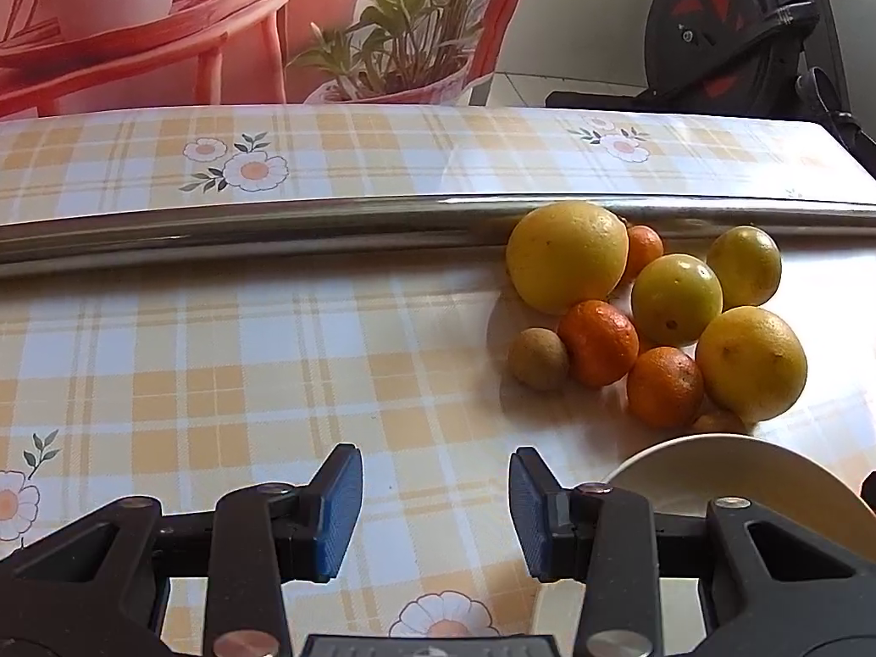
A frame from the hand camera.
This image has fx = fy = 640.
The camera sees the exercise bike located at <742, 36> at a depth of 1035 millimeters.
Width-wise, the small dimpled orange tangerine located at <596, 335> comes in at 32 millimeters.
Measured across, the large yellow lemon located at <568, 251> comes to 61 millimeters.
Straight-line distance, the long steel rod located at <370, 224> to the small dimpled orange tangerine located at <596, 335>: 120 millimeters.
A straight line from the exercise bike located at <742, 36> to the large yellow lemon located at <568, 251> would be 1048 millimeters long.
